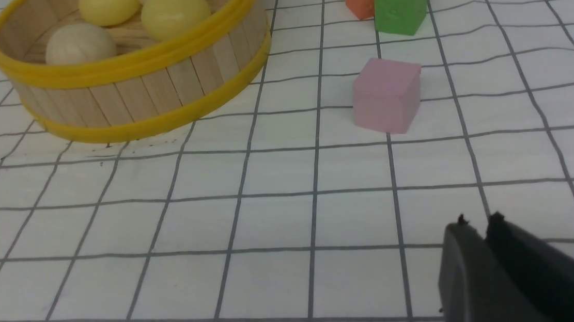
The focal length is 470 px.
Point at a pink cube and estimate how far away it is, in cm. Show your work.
Position in the image: (387, 82)
Endpoints: (381, 131), (391, 60)
Size in the image = √((391 - 381)² + (131 - 60)²) = 72 px
Actual size ≈ 4.7 cm
Distance = focal length × actual size / size in the image = 470 × 4.7 / 72 = 30.7 cm
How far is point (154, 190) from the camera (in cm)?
30.9
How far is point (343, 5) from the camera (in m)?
0.446
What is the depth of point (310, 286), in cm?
24.0
